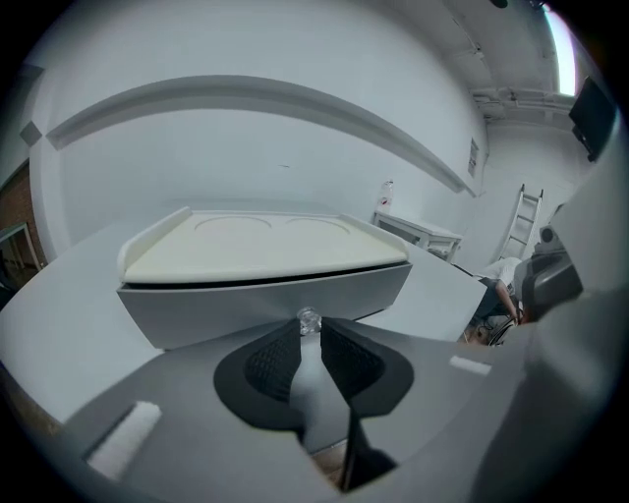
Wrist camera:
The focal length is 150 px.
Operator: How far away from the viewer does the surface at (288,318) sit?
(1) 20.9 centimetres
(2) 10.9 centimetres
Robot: (2) 10.9 centimetres
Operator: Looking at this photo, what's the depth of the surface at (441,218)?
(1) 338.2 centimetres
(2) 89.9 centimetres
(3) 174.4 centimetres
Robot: (3) 174.4 centimetres
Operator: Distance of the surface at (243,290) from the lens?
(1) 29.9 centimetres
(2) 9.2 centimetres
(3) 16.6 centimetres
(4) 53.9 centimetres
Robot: (2) 9.2 centimetres
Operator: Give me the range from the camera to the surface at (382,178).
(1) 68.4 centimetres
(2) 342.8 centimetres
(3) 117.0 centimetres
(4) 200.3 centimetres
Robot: (3) 117.0 centimetres
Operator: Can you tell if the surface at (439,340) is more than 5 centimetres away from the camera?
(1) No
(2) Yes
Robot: (2) Yes
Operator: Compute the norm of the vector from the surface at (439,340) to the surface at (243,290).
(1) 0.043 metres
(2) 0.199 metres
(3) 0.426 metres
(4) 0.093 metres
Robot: (2) 0.199 metres
